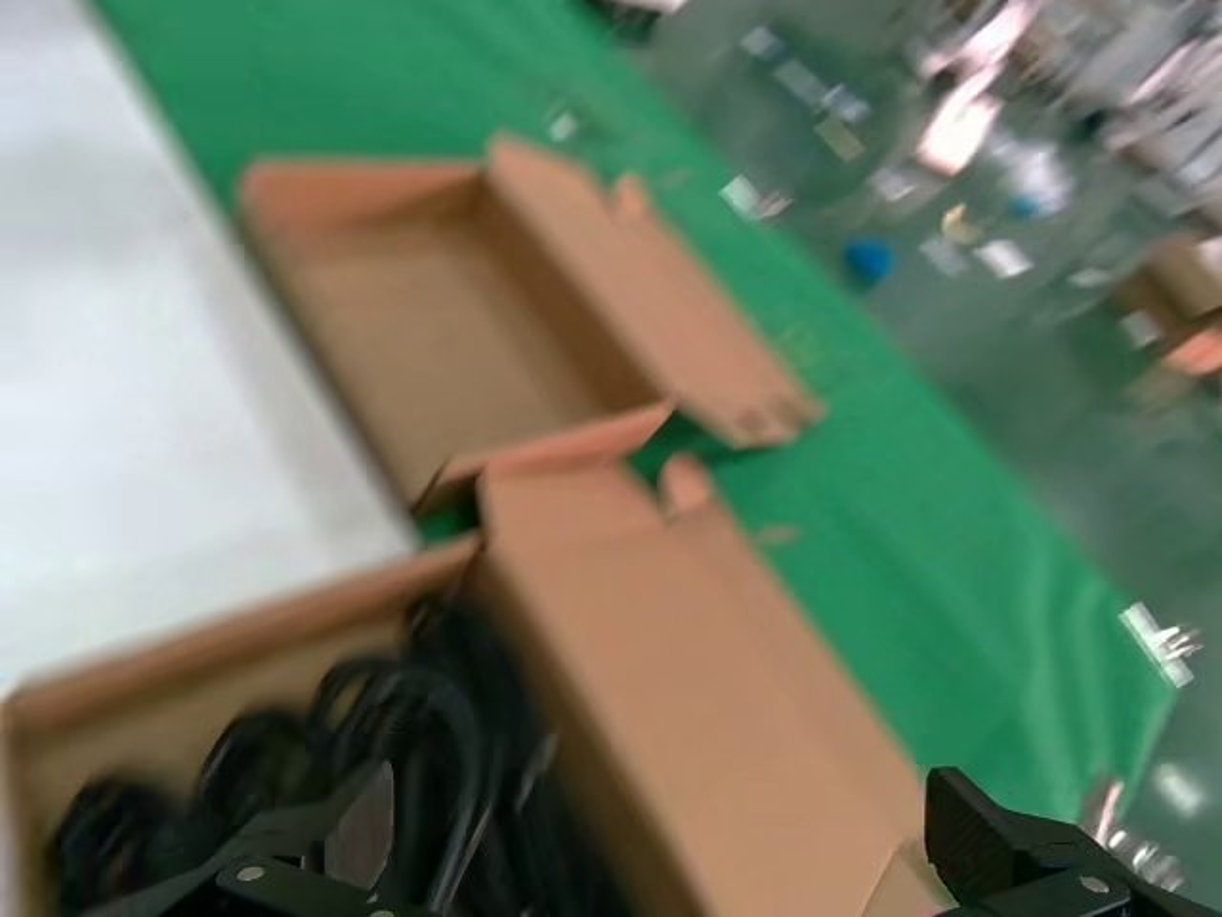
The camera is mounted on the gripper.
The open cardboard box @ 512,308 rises 46 mm from the table.
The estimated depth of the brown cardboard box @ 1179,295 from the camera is 3547 mm.
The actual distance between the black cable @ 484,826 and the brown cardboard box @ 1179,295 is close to 4382 mm.
